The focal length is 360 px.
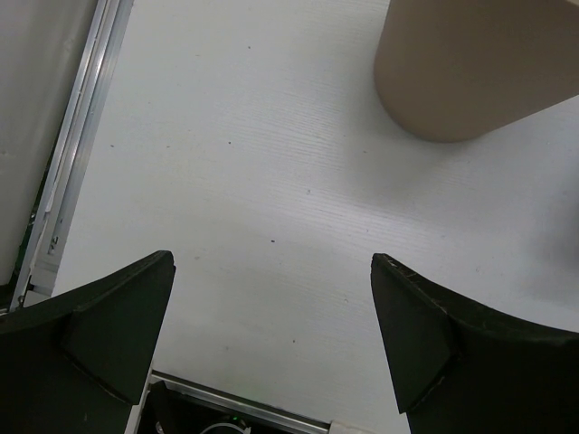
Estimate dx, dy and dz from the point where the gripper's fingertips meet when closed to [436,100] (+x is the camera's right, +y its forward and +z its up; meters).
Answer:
(0.128, 0.131, 0.112)

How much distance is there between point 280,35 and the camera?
0.397 metres

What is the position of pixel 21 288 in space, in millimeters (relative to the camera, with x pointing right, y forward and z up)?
(-326, 438, -85)

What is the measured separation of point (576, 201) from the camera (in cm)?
36.8

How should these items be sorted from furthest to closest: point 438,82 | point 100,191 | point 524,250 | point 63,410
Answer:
point 100,191 > point 524,250 > point 438,82 > point 63,410

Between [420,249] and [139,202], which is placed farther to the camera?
[139,202]

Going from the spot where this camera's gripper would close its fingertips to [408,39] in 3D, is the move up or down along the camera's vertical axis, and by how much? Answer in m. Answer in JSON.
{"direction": "up", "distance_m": 0.145}

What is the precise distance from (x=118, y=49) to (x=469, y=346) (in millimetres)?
478

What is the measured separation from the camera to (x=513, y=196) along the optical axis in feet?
1.224

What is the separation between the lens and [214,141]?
1.308 feet

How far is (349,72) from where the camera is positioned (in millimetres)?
390

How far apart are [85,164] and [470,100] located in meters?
0.405

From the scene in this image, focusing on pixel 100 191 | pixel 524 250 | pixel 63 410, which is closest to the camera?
pixel 63 410

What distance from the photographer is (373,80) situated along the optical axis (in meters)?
0.388

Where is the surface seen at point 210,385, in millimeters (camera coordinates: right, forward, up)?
(-80, 390, -183)

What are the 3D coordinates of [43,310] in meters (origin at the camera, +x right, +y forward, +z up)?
(-0.057, 0.084, -0.021)

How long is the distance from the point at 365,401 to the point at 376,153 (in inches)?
10.55

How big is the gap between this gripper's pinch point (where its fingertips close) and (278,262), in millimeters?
241

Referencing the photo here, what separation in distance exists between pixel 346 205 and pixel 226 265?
14.6cm

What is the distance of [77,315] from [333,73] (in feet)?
1.230

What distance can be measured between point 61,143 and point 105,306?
43.8cm

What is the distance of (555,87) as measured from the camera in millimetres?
201

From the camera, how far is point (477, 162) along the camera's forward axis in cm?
37.7

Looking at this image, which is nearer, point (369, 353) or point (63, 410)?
point (63, 410)

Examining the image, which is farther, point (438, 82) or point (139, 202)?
point (139, 202)

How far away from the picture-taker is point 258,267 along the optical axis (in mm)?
391

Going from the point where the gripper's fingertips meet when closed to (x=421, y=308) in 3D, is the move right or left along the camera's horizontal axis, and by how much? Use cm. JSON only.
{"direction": "right", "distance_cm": 4.2}
